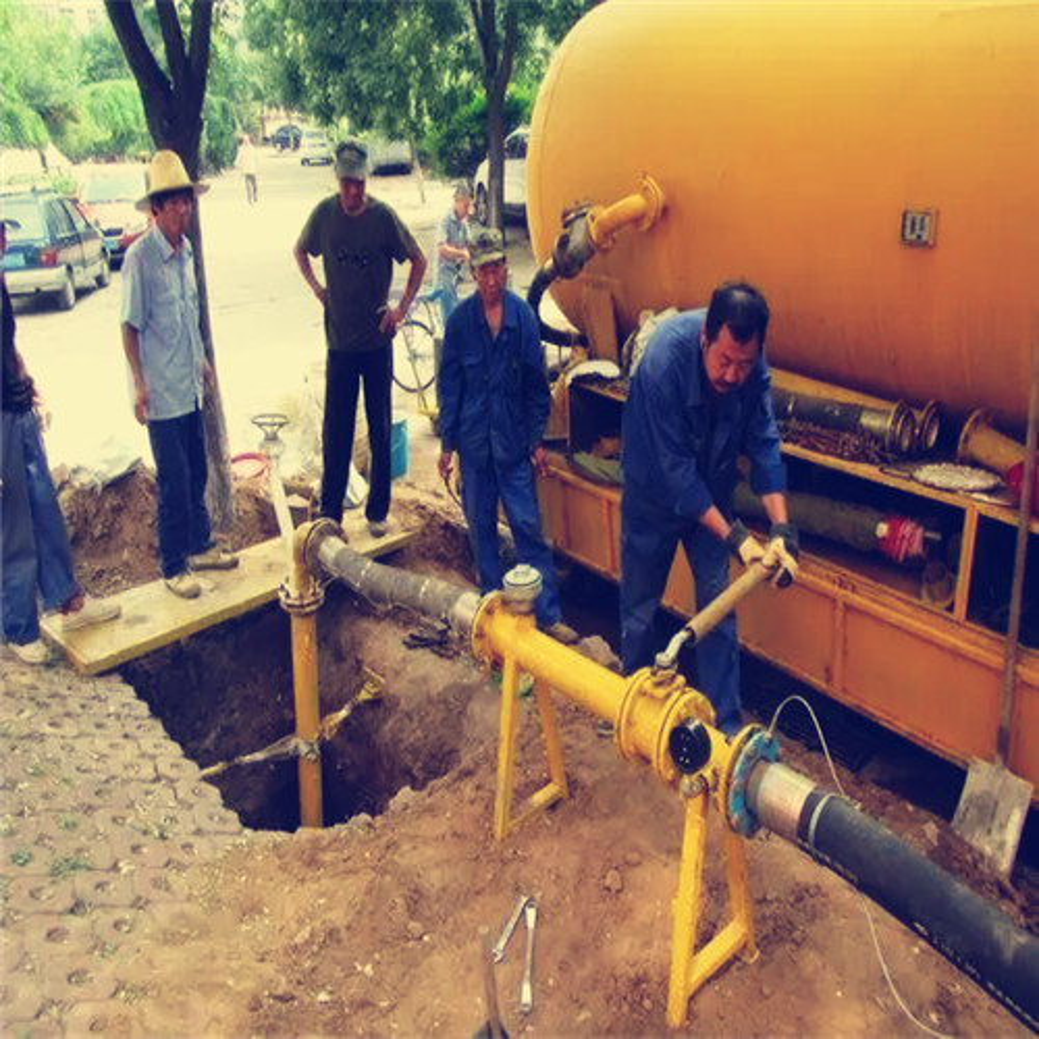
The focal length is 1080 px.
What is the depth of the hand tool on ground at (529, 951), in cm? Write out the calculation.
Edges: (531, 901), (526, 1014)
Physical size ≈ 30.4 cm
Apparent size = √((531 − 526)² + (1014 − 901)²) = 113 px
Depth = focal length × physical size ÷ apparent size = 1080 × 30.4 ÷ 113 = 290.5 cm
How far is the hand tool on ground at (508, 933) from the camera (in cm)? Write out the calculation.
Edges: (525, 895), (493, 961)
Physical size ≈ 18.7 cm
Apparent size = √((525 − 493)² + (961 − 895)²) = 73 px
Depth = focal length × physical size ÷ apparent size = 1080 × 18.7 ÷ 73 = 276.7 cm
